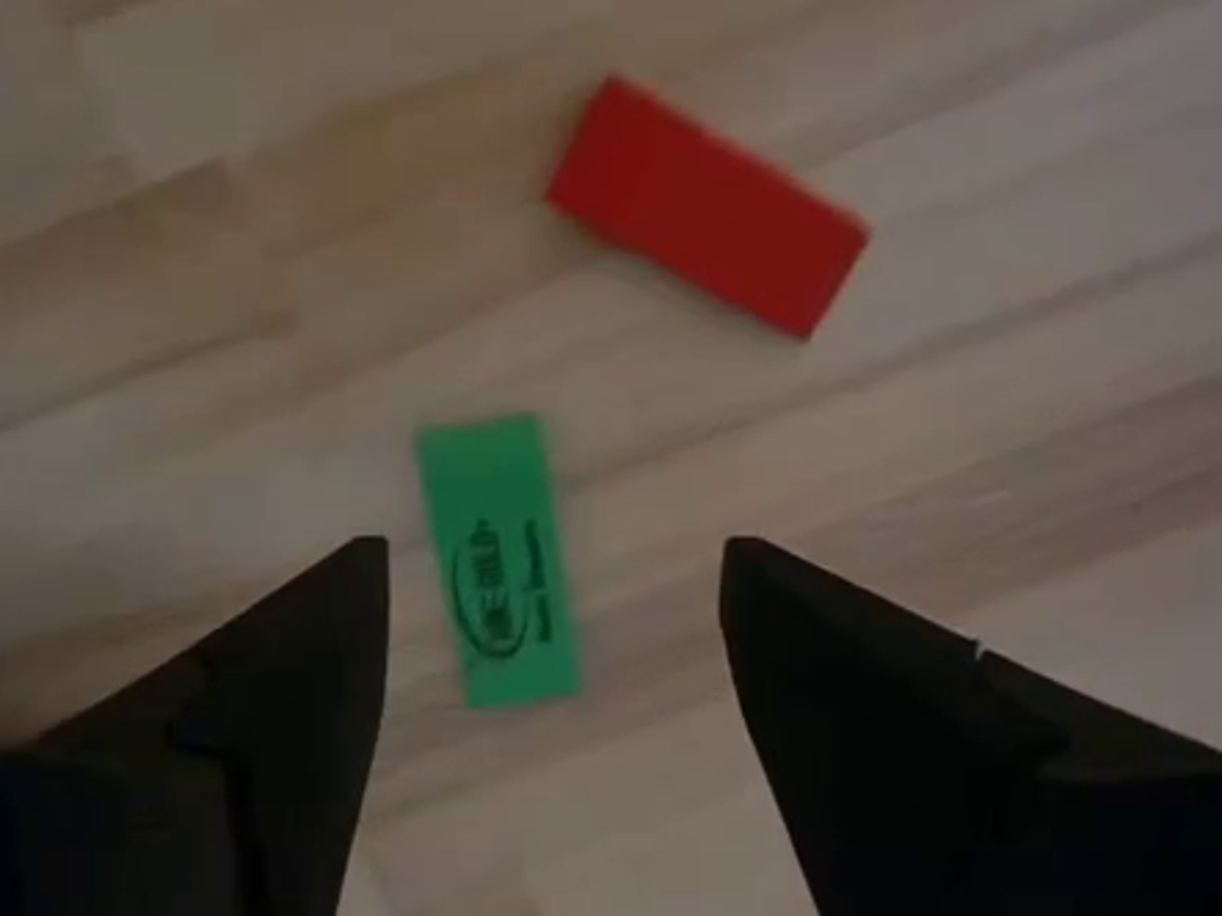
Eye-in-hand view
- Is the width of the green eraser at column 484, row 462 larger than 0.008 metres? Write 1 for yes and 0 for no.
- 1
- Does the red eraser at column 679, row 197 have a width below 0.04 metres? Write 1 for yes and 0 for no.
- 1
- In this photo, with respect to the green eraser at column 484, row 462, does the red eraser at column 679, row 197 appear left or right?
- right
